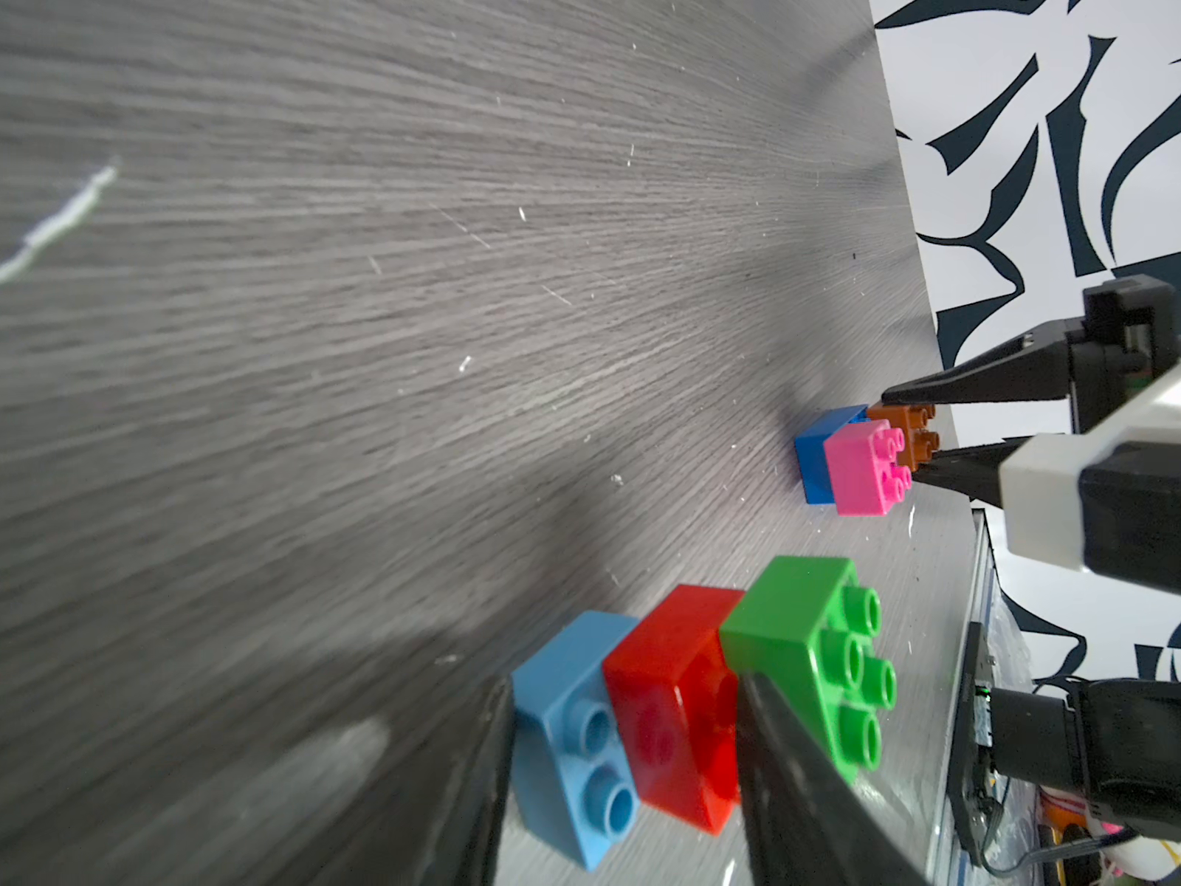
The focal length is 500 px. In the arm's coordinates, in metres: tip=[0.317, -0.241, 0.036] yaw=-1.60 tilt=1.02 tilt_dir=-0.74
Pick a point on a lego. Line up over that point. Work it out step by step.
Lego: pixel (672, 684)
Where the gripper would land: (608, 710)
Offset right in the picture ≈ -0.003 m
Offset up in the picture ≈ 0.007 m
Picture right, in the arm's axes = (cos(yaw), sin(yaw)) = (cos(-1.60), sin(-1.60)) = (-0.029, -1.000)
Picture up, in the arm's axes = (-sin(yaw), cos(yaw)) = (1.000, -0.029)
Move = offset right × picture right + offset up × picture up = -0.003 × (-0.029, -1.000) + 0.007 × (1.000, -0.029) = (0.007, 0.003) m
New position = tip + move = (0.317, -0.241) + (0.007, 0.003) = (0.324, -0.238) m
Length of the move = √(0.007² + 0.003²) = 0.008 m
Lined up before the move (within 0.02 m)? 0.008 < 0.02, so yes
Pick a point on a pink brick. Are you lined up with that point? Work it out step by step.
Pink brick: pixel (869, 478)
Where the gripper would land: (608, 710)
Offset right in the picture ≈ 0.138 m
Offset up in the picture ≈ 0.055 m
Picture right, in the arm's axes = (cos(yaw), sin(yaw)) = (cos(-1.60), sin(-1.60)) = (-0.029, -1.000)
Picture up, in the arm's axes = (-sin(yaw), cos(yaw)) = (1.000, -0.029)
Move = offset right × picture right + offset up × picture up = 0.138 × (-0.029, -1.000) + 0.055 × (1.000, -0.029) = (0.051, -0.140) m
New position = tip + move = (0.317, -0.241) + (0.051, -0.140) = (0.368, -0.381) m
Length of the move = √(0.051² + (-0.140)²) = 0.149 m
Lined up (within 0.02 m)? 0.149 ≥ 0.02, so no
